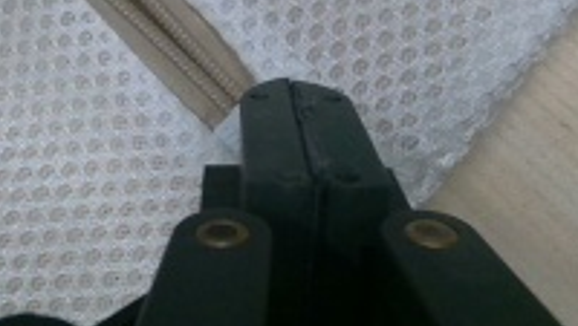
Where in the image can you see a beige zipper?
(131,12)

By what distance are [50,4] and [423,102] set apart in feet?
0.235

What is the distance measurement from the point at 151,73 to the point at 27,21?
1.06 inches

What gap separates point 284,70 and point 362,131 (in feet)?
0.114

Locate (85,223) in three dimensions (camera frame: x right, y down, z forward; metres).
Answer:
(-0.037, 0.011, 0.113)

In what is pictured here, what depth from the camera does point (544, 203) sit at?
0.112 meters

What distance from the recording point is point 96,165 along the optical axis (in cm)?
11.4

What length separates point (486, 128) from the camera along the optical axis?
0.370 ft

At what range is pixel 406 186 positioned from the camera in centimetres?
10.7

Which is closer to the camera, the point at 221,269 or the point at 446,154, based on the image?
the point at 221,269

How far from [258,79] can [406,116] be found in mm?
27

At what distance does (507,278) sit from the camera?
0.216 ft

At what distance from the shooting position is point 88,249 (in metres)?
0.113

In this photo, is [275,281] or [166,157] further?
[166,157]

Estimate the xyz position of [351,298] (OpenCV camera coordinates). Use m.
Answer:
(0.007, 0.016, 0.077)

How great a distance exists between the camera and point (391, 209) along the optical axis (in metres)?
0.075

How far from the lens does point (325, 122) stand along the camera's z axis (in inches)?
3.28
